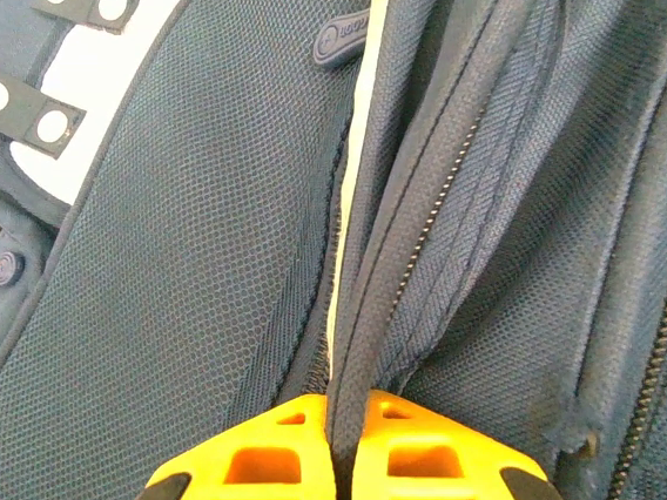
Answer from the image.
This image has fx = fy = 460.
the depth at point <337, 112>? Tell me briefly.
Looking through the camera, point <337, 112> is about 11cm away.

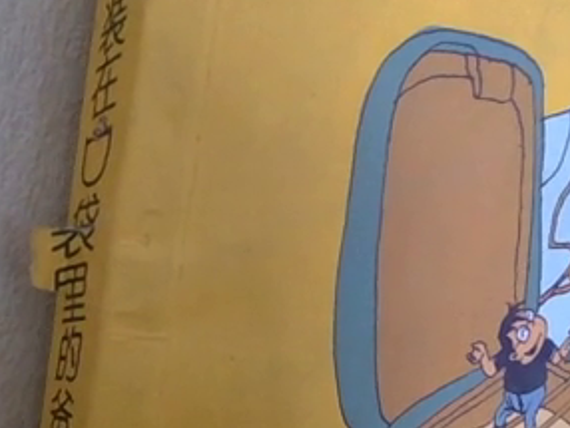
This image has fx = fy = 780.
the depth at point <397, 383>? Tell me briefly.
Looking through the camera, point <397, 383> is about 11cm away.

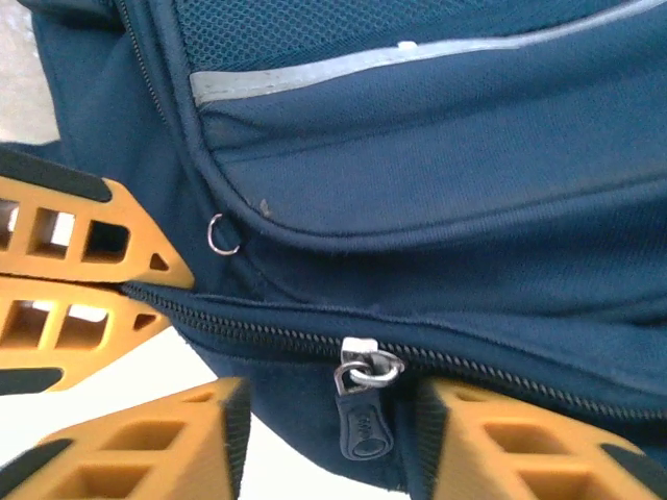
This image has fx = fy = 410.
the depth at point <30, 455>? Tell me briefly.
Looking through the camera, point <30, 455> is about 6cm away.

